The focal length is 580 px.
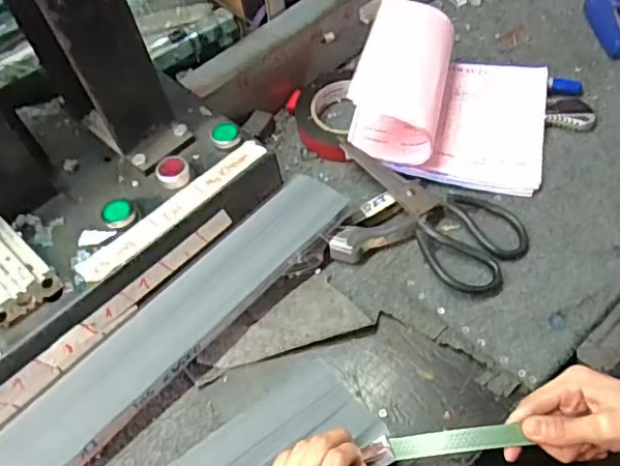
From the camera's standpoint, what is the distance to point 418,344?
1.671 feet

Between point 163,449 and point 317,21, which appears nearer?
point 163,449

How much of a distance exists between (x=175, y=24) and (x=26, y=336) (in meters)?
0.421

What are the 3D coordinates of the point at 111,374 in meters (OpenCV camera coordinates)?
(-0.167, 0.121, 0.498)

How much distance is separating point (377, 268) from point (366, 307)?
0.047 m

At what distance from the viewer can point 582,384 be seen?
0.372 metres

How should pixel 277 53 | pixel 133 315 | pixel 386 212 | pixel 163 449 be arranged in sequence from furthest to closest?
pixel 277 53 > pixel 386 212 > pixel 133 315 > pixel 163 449

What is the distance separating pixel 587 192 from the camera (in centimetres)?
57.7

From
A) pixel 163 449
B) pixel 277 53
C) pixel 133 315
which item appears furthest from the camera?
pixel 277 53

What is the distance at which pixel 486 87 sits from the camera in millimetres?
642

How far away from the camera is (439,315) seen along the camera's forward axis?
0.518 m

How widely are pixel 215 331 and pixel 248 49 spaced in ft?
1.002

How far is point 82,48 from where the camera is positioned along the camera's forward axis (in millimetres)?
472

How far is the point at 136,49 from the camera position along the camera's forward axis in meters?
0.501

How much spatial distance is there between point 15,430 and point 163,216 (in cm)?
21.3

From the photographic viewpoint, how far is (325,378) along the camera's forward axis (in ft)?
1.555

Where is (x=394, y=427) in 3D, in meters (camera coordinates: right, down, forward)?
(0.071, 0.161, 0.467)

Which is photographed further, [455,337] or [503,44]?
[503,44]

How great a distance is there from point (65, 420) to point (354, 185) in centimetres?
34.7

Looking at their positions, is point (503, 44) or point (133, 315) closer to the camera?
point (133, 315)

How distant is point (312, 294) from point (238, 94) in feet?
0.779

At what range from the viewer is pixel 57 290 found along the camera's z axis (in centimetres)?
48.4

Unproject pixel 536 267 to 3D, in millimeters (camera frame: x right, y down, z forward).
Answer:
(213, 33, 533)
